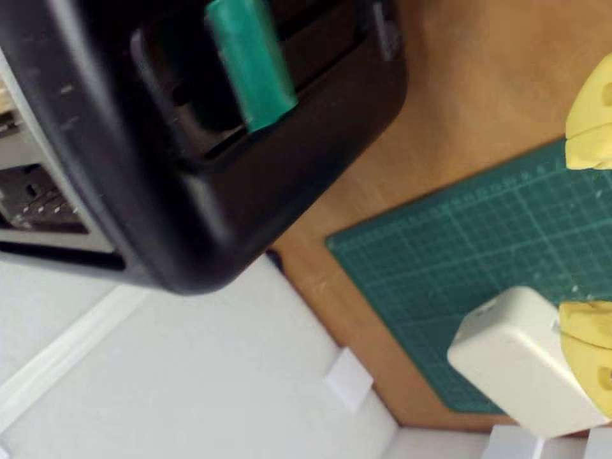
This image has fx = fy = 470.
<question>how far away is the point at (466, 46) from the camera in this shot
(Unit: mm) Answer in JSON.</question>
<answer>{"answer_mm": 405}</answer>
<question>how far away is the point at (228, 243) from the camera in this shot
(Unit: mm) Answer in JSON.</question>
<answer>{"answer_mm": 286}</answer>
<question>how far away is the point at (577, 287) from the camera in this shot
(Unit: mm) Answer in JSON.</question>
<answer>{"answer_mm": 464}</answer>
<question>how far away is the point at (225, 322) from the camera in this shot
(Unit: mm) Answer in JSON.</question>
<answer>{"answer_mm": 693}</answer>
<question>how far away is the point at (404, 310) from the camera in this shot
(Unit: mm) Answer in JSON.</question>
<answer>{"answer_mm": 643}</answer>
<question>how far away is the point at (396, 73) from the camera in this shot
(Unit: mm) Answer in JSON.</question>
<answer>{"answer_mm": 397}</answer>
